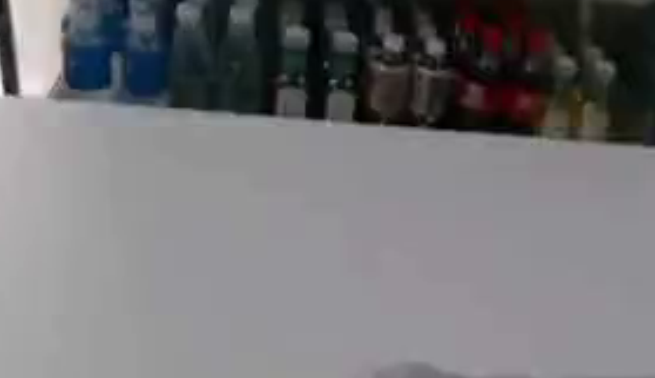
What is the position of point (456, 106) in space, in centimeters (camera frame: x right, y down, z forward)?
(21.2, -13.2, 124.7)

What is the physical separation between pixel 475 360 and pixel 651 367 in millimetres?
71

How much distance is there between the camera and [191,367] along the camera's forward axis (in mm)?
269

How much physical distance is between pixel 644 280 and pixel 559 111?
964mm

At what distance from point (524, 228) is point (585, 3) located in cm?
109.7

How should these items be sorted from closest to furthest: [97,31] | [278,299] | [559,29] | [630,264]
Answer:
[278,299]
[630,264]
[97,31]
[559,29]

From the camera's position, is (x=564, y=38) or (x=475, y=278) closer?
(x=475, y=278)

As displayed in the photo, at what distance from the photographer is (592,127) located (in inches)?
49.94

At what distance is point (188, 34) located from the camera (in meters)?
1.158

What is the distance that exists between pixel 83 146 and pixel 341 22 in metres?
0.906

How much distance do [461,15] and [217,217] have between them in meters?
0.998

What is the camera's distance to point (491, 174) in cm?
40.7

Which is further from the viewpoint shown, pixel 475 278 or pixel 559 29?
pixel 559 29

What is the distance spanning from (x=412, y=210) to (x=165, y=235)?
0.112m

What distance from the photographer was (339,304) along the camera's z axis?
11.95 inches

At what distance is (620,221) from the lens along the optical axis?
38.0 cm

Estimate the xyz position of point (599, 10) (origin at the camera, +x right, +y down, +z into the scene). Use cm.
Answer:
(47.8, -31.4, 131.7)

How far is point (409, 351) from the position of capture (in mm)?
283

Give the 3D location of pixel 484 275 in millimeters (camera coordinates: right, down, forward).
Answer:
(68, 38, 328)

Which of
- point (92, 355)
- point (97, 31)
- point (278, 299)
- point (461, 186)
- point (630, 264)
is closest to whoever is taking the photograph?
point (92, 355)

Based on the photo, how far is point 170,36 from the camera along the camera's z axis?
1198mm

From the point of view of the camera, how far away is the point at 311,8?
129.8cm

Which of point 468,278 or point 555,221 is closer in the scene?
point 468,278
